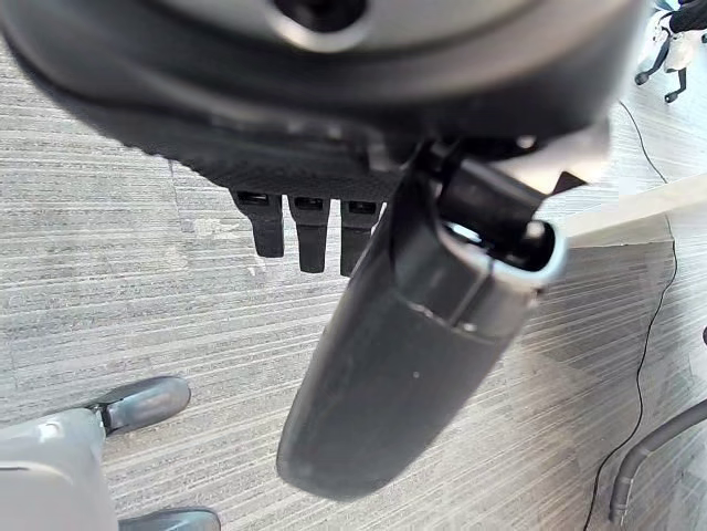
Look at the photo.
Of the spot at pixel (x=633, y=294) and the spot at pixel (x=94, y=311), which one is farther from the camera? Answer: spot at pixel (x=633, y=294)
Tell me: the spot at pixel (x=271, y=464) or the spot at pixel (x=343, y=311), which is nearer the camera? Answer: spot at pixel (x=343, y=311)
Tell me if the spot at pixel (x=325, y=427) is beyond 40 mm from the camera. Answer: yes
Please determine whether the spot at pixel (x=176, y=334) is closer to the camera than the spot at pixel (x=426, y=175). Answer: no
In three-dimensional space, how far apart are the spot at pixel (x=94, y=311) and the spot at pixel (x=633, y=294), in mm? Number only. Answer: 1602
